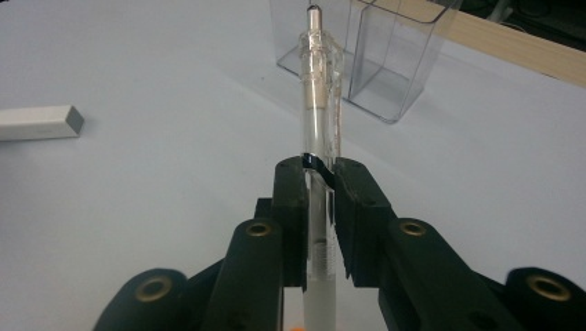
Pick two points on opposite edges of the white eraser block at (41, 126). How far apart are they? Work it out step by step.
True size ≈ 2.4 cm
Endpoints: (40, 108), (42, 138)
Size in the image = √((42 - 40)² + (138 - 108)²) = 30 px
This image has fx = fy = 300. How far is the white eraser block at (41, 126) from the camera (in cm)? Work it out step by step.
Distance = focal length · true size / size in the image = 300 · 2.4 / 30 = 24.0 cm
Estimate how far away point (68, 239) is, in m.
0.19
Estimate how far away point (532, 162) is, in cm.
21.6
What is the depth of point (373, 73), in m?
0.22
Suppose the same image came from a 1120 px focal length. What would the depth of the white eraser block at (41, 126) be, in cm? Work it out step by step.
Distance = focal length · true size / size in the image = 1120 · 2.4 / 30 = 89.6 cm
